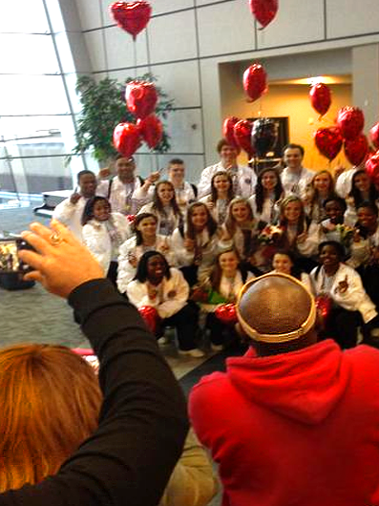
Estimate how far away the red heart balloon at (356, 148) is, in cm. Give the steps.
Opposite edges: (357, 135), (357, 166)
Physical size ≈ 34.1 cm
Size in the image = 166 − 135 = 31 px
Focal length ≈ 580 px
Depth = focal length × physical size / size in the image = 580 × 34.1 / 31 = 638.0 cm
